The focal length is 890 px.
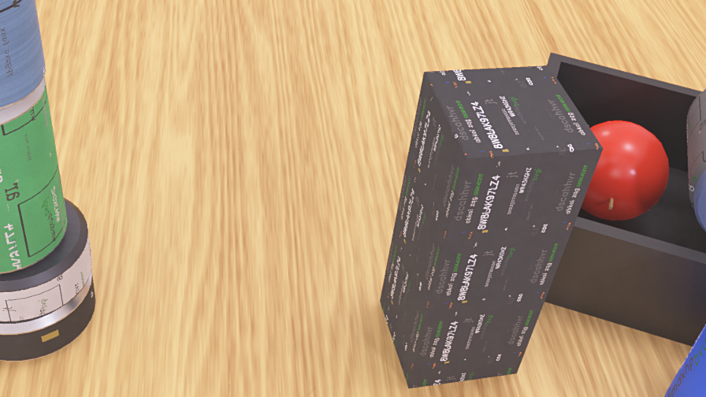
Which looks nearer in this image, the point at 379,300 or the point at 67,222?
the point at 67,222

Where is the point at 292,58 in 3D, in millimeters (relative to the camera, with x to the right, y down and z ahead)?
(-55, -127, 811)

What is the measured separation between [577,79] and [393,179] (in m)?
0.171

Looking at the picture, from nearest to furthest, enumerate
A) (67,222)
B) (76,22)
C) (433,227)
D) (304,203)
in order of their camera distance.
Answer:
(433,227), (67,222), (304,203), (76,22)

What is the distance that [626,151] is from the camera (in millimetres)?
639

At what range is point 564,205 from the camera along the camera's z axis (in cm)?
47.0

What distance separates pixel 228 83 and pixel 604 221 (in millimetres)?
335

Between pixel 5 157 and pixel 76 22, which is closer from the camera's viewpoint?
pixel 5 157

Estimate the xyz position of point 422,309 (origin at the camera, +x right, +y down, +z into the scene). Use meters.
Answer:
(0.040, 0.065, 0.515)

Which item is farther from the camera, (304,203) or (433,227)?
(304,203)

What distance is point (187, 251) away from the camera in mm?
623

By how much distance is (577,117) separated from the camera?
462mm

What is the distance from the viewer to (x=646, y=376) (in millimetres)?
585

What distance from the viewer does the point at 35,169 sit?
18.40 inches

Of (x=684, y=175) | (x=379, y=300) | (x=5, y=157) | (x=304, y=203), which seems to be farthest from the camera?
(x=684, y=175)

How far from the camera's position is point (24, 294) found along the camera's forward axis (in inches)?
19.80

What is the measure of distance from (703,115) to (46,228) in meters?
0.444

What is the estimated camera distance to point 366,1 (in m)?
0.899

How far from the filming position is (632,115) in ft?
2.385

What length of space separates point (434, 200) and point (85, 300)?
0.748 feet

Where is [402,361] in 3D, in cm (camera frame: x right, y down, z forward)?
(3.1, 10.4, 56.6)

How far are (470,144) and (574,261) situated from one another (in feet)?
0.633

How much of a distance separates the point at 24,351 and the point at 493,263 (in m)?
0.283
